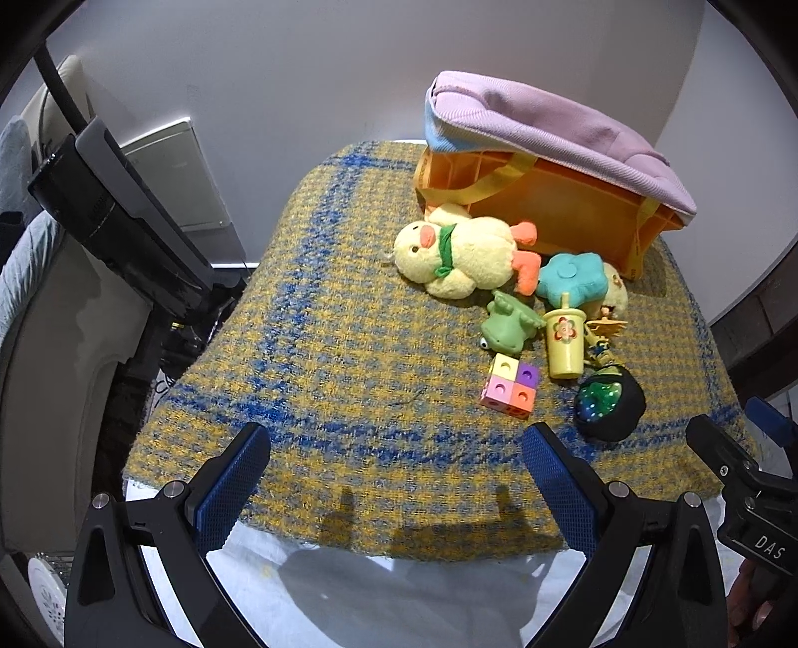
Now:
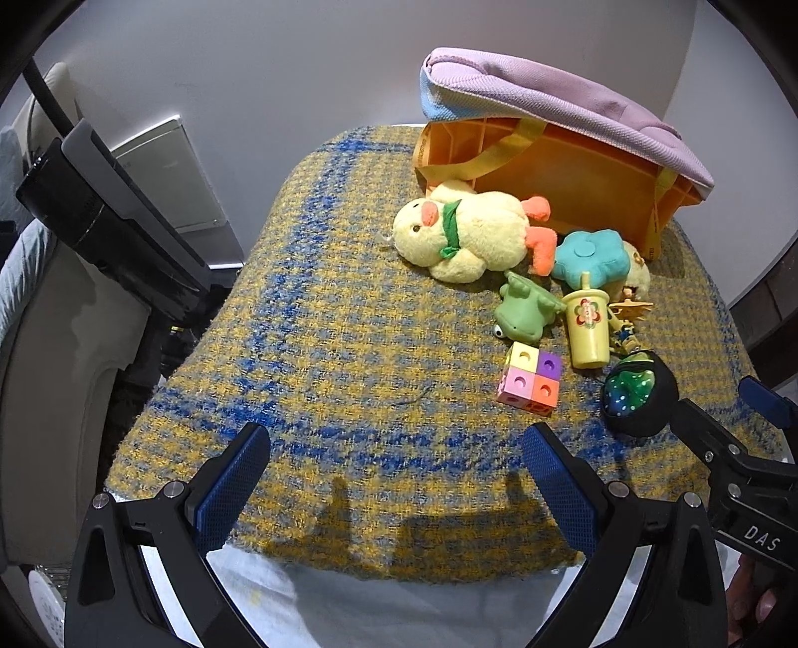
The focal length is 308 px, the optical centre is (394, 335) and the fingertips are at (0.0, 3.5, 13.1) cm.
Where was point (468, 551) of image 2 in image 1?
[451, 534]
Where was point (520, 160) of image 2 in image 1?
[513, 188]
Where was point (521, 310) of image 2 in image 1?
[505, 326]
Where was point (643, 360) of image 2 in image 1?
[613, 373]
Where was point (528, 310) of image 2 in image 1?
[510, 326]
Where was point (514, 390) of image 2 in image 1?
[494, 395]
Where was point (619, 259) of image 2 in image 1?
[597, 281]
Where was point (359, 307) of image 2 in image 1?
[362, 318]
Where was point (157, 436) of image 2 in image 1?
[176, 427]
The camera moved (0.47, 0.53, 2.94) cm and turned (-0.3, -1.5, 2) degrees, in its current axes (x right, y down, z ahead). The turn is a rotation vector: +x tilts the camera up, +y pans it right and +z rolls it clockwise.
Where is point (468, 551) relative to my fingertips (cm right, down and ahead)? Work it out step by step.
In image 1: (451, 534)
Lens distortion: too large to triangulate
Estimated depth ≈ 14.0 cm
Right of the camera ≈ 4.2 cm
Down from the camera ≈ 12.3 cm
From the fingertips = (right, down, depth) - fingertips = (4.2, 12.3, 14.0) - (0.0, 3.5, 13.1) = (4.2, 8.8, 0.9) cm
Between the fingers? no
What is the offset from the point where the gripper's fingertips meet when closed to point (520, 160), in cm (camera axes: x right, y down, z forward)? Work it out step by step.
In image 1: (513, 188)
Lens distortion: too large to triangulate
Estimated depth ≈ 21.8 cm
Right of the camera ≈ 10.9 cm
Down from the camera ≈ -15.1 cm
From the fingertips = (right, down, depth) - fingertips = (10.9, -15.1, 21.8) - (0.0, 3.5, 13.1) = (10.9, -18.6, 8.7) cm
Between the fingers? no
